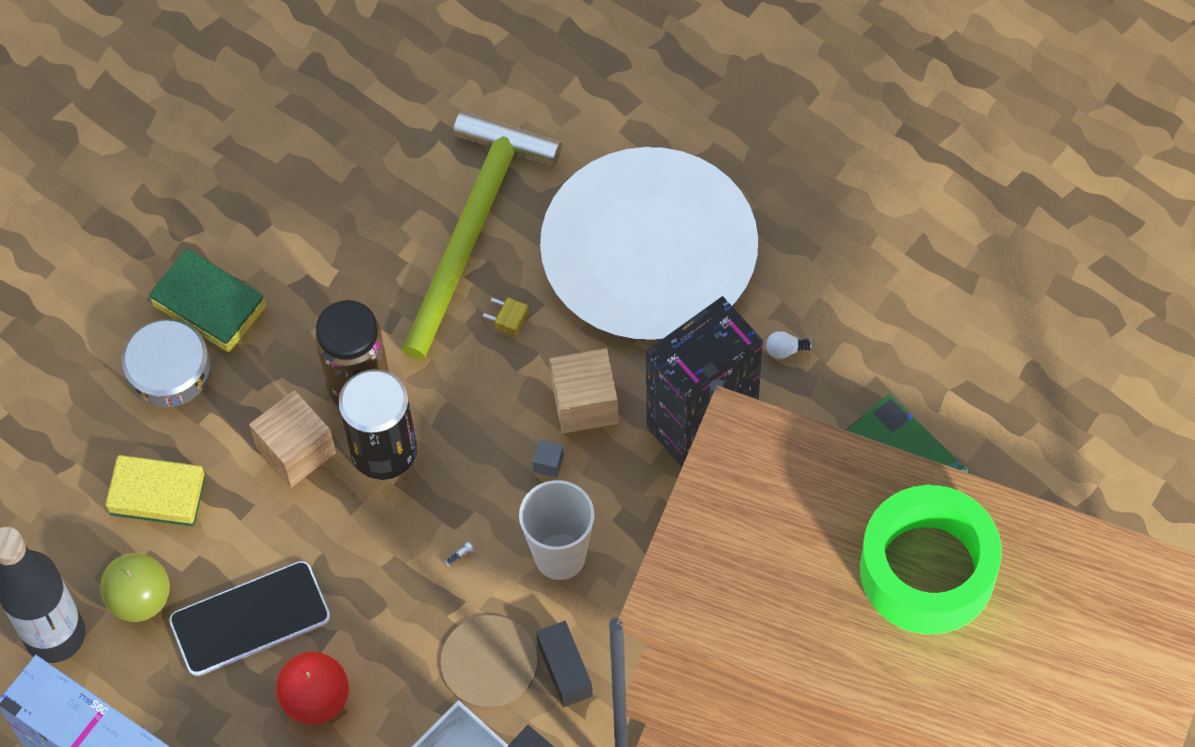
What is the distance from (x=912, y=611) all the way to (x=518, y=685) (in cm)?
58.2

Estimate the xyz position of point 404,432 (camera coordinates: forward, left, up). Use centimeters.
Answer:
(278.6, 18.5, -5.7)

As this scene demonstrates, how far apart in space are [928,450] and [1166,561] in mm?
514

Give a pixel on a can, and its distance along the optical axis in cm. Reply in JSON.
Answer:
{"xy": [166, 362], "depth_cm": 287.7}

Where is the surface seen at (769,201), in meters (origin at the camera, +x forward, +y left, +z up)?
(2.982, -0.177, 0.177)

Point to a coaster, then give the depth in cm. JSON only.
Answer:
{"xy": [488, 661], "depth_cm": 276.8}

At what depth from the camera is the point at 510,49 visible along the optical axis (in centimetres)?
306.7

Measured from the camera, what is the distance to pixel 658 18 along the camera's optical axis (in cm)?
308.0

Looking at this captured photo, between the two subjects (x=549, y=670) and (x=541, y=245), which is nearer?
(x=549, y=670)

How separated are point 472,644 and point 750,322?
438mm

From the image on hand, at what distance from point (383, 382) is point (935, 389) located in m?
0.55

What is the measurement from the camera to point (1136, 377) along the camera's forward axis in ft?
9.47

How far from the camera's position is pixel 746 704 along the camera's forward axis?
8.255 ft

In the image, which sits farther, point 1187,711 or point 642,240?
point 642,240

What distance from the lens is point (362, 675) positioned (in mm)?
2769

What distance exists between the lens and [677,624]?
2331mm

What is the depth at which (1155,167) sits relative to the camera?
9.809 feet

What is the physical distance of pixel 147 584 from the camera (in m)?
2.75

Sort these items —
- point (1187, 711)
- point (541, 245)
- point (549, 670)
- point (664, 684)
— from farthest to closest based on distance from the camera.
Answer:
point (541, 245) → point (549, 670) → point (664, 684) → point (1187, 711)
